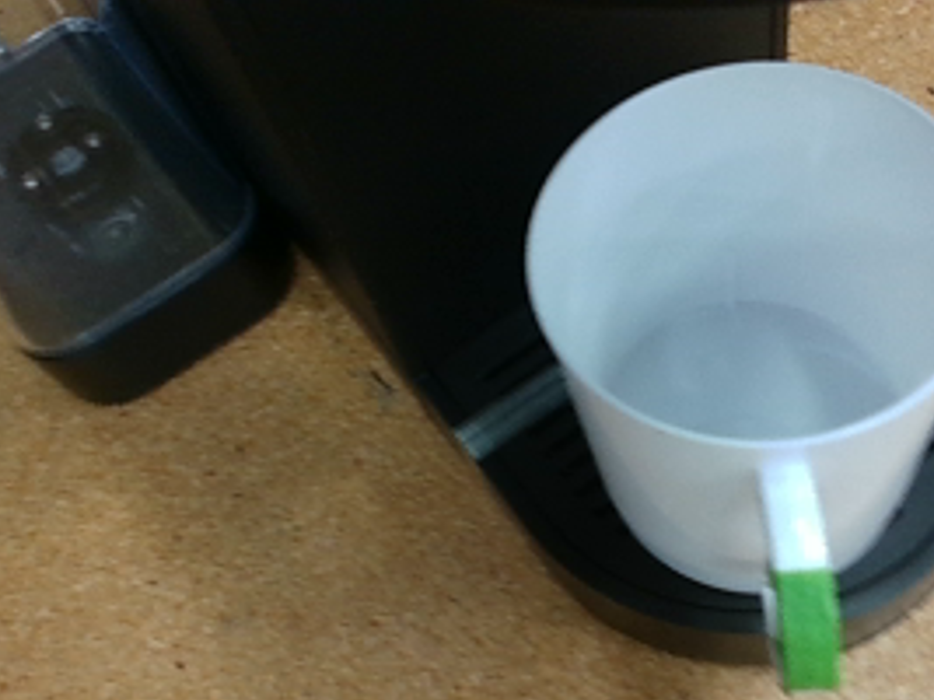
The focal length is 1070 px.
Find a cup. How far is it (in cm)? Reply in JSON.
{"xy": [764, 253], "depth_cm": 22.8}
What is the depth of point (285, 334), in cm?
31.5
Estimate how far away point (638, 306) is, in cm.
23.3
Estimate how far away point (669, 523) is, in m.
0.202
